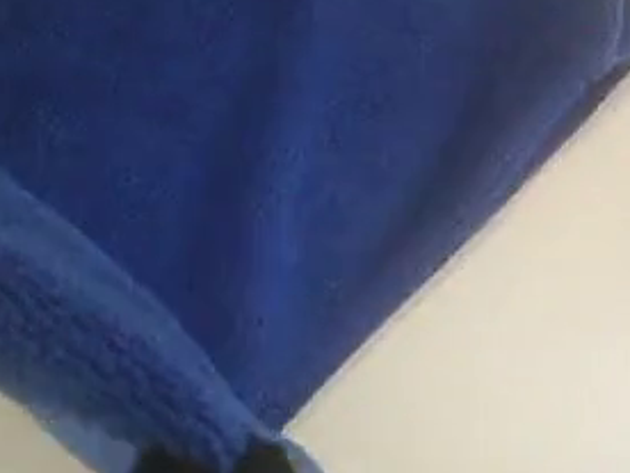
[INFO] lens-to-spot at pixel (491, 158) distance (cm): 29.1
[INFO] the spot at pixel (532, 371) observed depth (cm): 29.6
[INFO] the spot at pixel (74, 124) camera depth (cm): 24.7
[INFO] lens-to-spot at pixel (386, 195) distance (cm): 27.9
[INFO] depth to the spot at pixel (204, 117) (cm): 26.0
